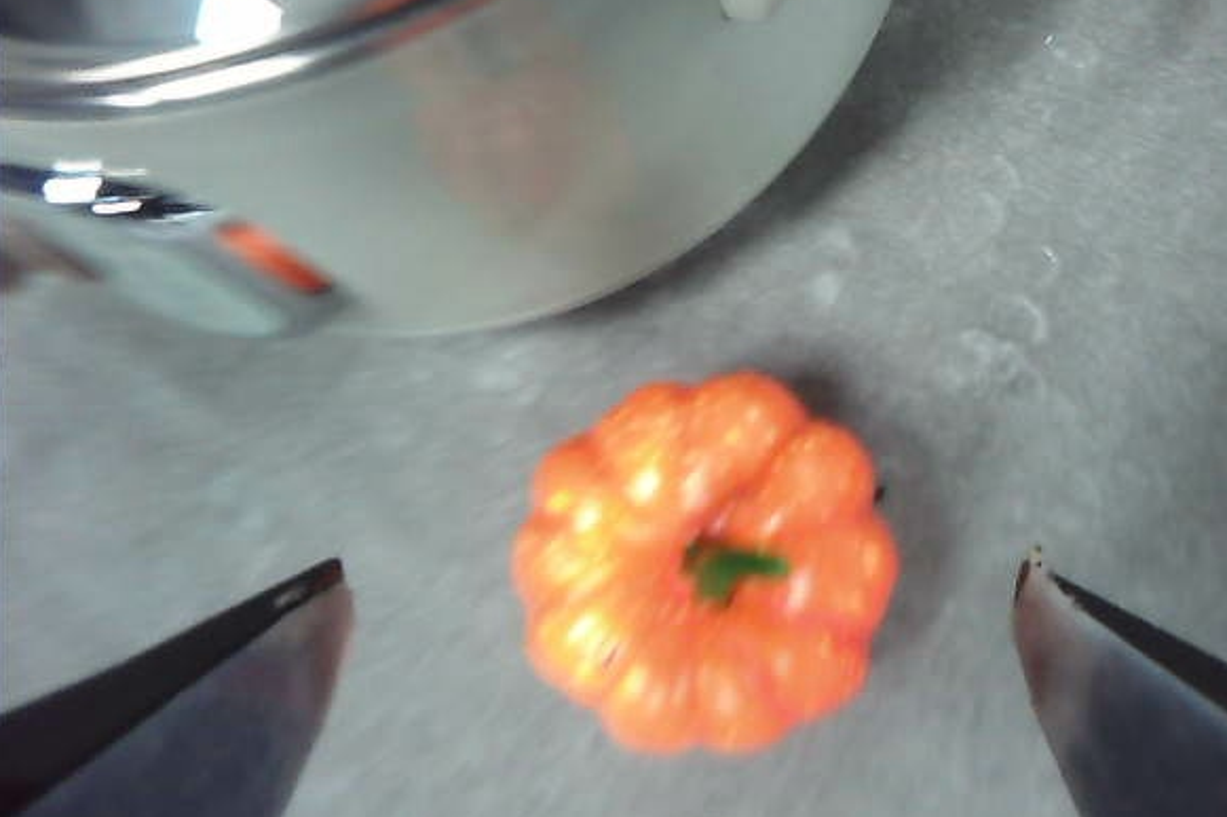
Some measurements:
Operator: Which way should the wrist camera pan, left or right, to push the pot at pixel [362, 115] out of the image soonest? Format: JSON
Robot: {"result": "right"}
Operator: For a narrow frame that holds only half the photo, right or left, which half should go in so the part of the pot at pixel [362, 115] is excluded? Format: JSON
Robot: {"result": "right"}
